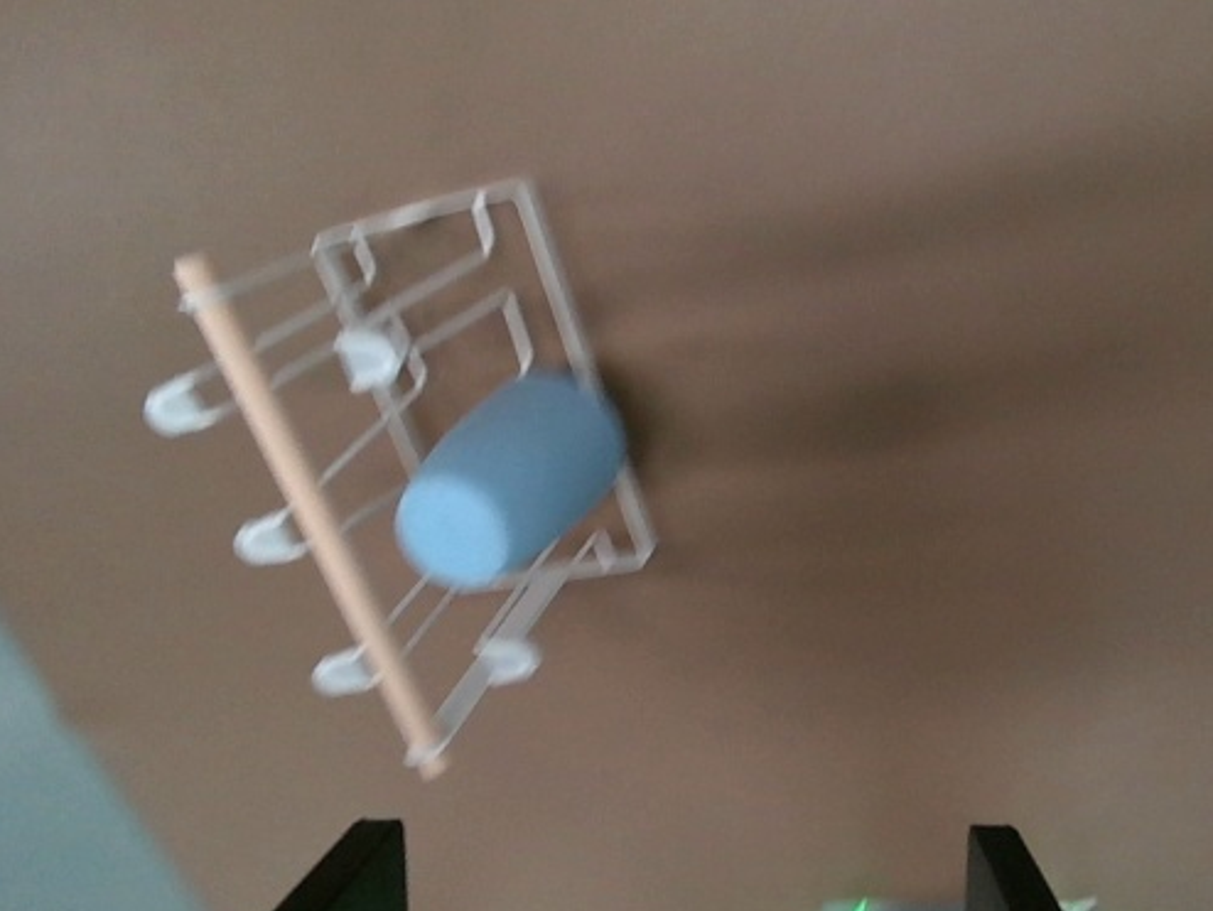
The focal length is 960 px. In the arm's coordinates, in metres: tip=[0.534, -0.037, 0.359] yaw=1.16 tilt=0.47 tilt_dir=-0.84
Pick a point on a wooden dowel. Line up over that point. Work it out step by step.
Wooden dowel: at (303, 509)
Going straight down, the gripper lands at: (876, 256)
Offset right in the image: about -0.222 m
Offset up in the image: about -0.068 m
Image right, in the arm's axes = (cos(yaw), sin(yaw)) = (cos(1.16), sin(1.16)) = (0.399, 0.917)
Image up, in the arm's axes = (-sin(yaw), cos(yaw)) = (-0.917, 0.399)
Move = offset right * image right + offset up * image up = -0.222 * (0.399, 0.917) + (-0.068) * (-0.917, 0.399) = (-0.026, -0.231) m
New position = tip + move = (0.534, -0.037) + (-0.026, -0.231) = (0.508, -0.268) m
Length of the move = sqrt((-0.026)^2 + (-0.231)^2) = 0.232 m
Lined up before moving (within 0.02 m)? 0.232 >= 0.02, so no
